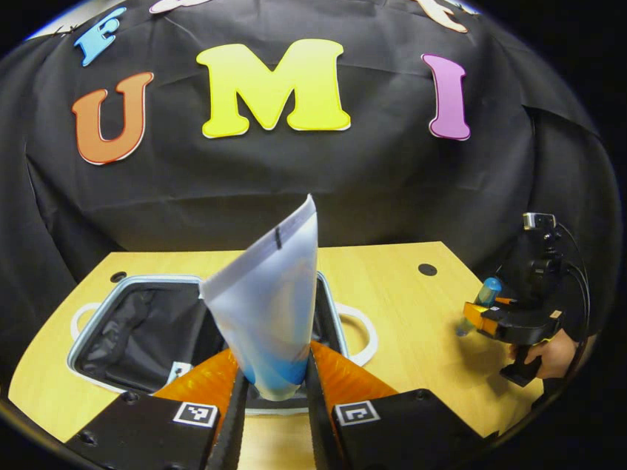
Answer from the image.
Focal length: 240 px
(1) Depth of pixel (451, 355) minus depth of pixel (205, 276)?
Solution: about -17.6 centimeters
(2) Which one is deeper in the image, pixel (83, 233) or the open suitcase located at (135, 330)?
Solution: pixel (83, 233)
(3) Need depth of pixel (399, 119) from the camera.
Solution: about 48.2 centimeters
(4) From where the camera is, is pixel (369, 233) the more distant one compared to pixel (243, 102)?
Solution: yes
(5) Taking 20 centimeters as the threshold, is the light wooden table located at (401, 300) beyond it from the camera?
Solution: yes
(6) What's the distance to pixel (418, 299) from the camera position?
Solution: about 47.8 centimeters
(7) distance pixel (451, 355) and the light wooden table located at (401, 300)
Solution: about 18.1 centimeters
